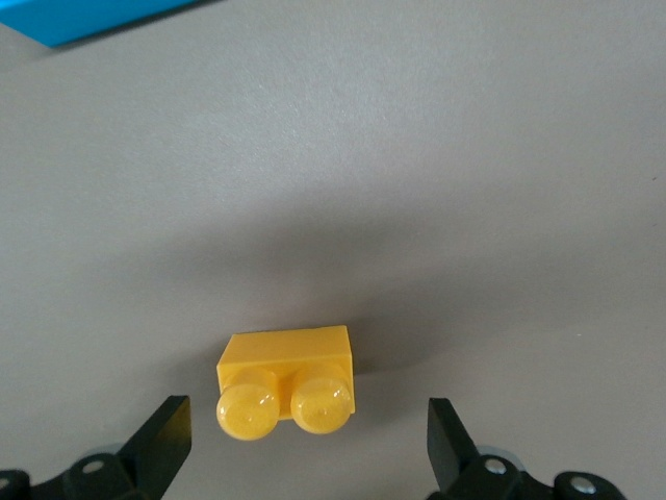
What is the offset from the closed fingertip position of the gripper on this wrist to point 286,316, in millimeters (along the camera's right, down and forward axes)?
(-16, -29, 52)

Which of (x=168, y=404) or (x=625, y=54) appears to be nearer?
(x=168, y=404)

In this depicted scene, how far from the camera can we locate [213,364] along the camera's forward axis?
219 millimetres

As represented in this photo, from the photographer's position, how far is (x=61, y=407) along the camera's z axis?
0.218 metres

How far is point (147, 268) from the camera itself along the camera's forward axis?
0.682 feet

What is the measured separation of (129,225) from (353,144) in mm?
121

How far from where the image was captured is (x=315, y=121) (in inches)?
7.89

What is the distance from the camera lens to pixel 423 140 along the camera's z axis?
0.673 ft

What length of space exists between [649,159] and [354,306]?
0.177m

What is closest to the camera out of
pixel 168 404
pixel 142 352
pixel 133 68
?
pixel 168 404

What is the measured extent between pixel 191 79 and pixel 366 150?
0.092 metres

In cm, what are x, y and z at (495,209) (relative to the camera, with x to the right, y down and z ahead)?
(8.5, -2.4, 21.4)

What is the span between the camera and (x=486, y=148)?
208 millimetres

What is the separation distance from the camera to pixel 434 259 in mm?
216

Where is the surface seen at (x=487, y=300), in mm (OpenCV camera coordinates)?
(83, 25, 222)

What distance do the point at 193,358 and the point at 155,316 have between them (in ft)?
0.100

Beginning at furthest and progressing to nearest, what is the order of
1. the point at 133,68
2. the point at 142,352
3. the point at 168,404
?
1. the point at 142,352
2. the point at 133,68
3. the point at 168,404

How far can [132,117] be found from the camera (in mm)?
195

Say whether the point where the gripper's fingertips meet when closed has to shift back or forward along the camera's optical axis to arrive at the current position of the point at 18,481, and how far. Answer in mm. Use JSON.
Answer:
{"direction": "back", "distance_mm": 68}

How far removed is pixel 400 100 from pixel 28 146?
0.600ft

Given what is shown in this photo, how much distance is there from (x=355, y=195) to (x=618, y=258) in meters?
0.152

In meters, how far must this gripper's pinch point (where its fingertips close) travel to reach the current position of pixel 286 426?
0.075

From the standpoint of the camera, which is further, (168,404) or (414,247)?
(414,247)

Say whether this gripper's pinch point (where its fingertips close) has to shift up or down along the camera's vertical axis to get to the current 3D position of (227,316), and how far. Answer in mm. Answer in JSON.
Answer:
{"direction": "up", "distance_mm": 29}

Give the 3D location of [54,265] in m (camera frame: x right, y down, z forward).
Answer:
(-0.144, 0.005, 0.204)

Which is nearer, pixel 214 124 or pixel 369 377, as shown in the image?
pixel 214 124

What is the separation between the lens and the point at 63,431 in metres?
0.220
